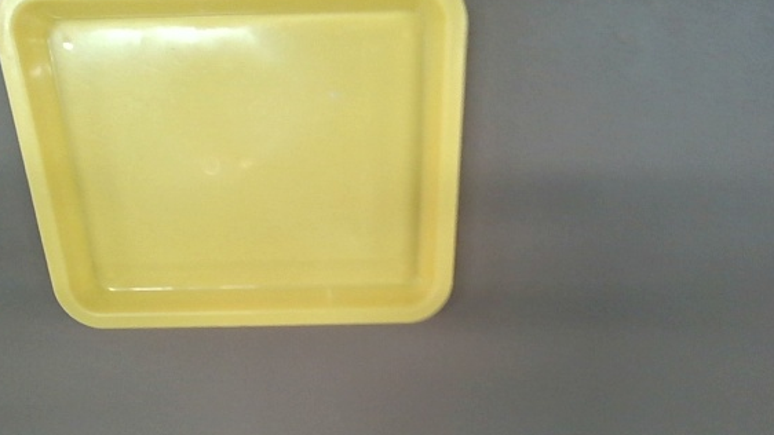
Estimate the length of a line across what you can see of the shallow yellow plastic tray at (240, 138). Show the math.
Physical size: about 33.4 cm
Edge pixels: (22, 153), (459, 143)
Size in the image = sqrt((459 - 22)^2 + (153 - 143)^2) = 437 px
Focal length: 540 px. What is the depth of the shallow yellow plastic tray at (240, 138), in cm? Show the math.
Depth = focal length * physical size / size in the image = 540 * 33.4 / 437 = 41.3 cm
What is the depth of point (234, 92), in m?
0.413
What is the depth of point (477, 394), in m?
0.508
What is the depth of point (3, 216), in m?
0.449
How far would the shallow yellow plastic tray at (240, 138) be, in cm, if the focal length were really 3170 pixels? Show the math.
Depth = focal length * physical size / size in the image = 3170 * 33.4 / 437 = 242.3 cm
